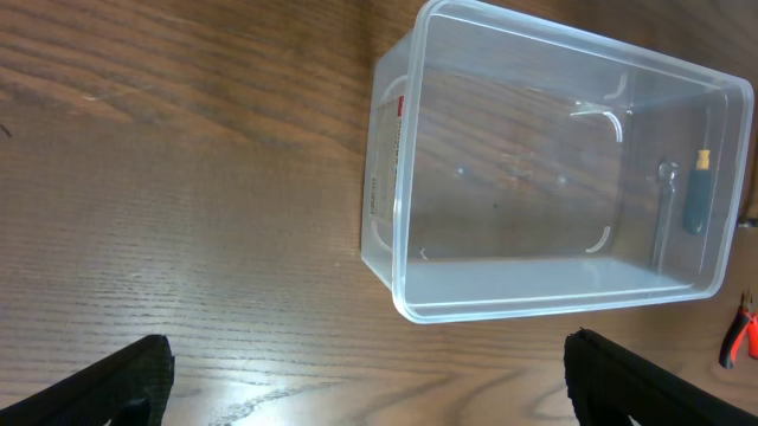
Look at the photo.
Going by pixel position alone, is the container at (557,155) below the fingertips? No.
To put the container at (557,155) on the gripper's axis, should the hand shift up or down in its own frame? The gripper should go down.
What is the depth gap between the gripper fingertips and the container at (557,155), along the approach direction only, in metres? 0.292 m forward.
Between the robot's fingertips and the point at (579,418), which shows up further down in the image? In the image, the point at (579,418) appears further down.
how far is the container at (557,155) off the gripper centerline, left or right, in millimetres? For the container at (557,155): 171 mm right.
